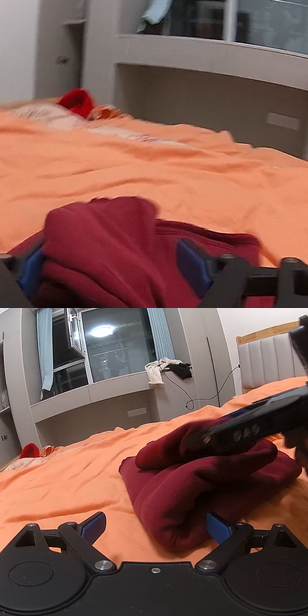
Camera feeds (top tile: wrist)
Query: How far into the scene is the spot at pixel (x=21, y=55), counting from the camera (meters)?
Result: 2.003 meters
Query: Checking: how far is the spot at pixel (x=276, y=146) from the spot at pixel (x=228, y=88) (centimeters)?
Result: 60.6 centimeters
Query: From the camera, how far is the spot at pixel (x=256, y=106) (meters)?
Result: 2.267 meters
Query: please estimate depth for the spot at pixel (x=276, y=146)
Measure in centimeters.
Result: 225.0 centimeters
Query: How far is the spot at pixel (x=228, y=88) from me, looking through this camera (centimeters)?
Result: 232.3 centimeters
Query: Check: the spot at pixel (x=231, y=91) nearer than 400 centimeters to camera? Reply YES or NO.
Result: YES
